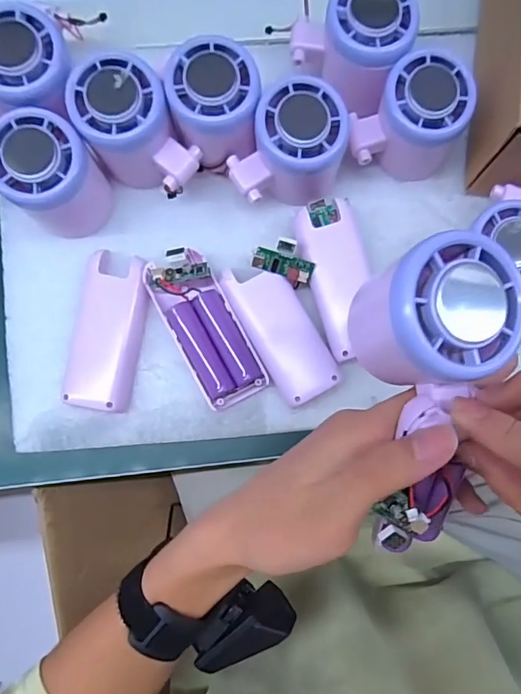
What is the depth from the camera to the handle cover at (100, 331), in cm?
31.6
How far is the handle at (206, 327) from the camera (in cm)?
31.2
